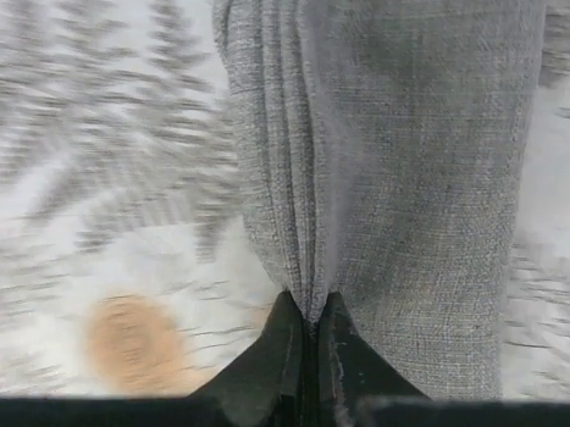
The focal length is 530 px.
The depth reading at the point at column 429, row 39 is 0.15 m.
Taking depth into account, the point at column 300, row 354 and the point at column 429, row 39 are 0.10 m apart.
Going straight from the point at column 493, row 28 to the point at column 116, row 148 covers 0.12 m.
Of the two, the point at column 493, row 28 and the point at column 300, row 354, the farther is the point at column 493, row 28.
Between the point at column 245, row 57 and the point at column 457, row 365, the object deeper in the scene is the point at column 457, row 365.
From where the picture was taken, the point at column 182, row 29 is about 0.17 m away.
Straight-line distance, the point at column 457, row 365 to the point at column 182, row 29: 0.14 m.
